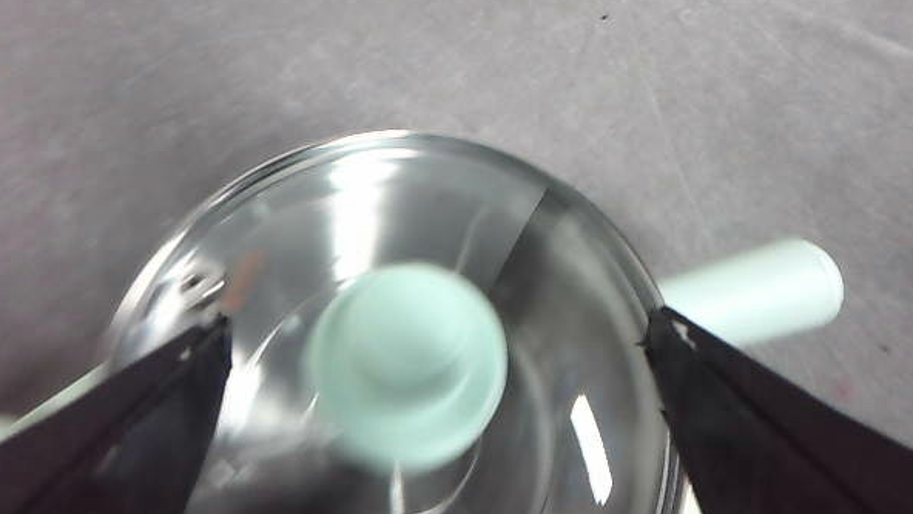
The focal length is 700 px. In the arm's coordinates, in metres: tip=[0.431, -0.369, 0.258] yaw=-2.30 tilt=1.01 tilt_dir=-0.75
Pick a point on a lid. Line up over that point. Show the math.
Lid: pixel (284, 456)
Where the gripper would land: (438, 415)
Error right in the image ≈ -0.043 m
Error up in the image ≈ 0.006 m (measured in the arm's xy plane; from this camera angle, the point appears below the landing spot)
Image right, in the arm's axes = (cos(yaw), sin(yaw)) = (cos(-2.30), sin(-2.30)) = (-0.666, -0.746)
Image up, in the arm's axes = (-sin(yaw), cos(yaw)) = (0.746, -0.666)
Move = error right * image right + error up * image up = -0.043 * (-0.666, -0.746) + 0.006 * (0.746, -0.666) = (0.033, 0.028) m
Goal = tip + move = (0.431, -0.369) + (0.033, 0.028) = (0.464, -0.341) m
Distance to move = sqrt(0.033^2 + 0.028^2) = 0.043 m
Already lined up (within 0.02 m)? 0.043 >= 0.02, so no
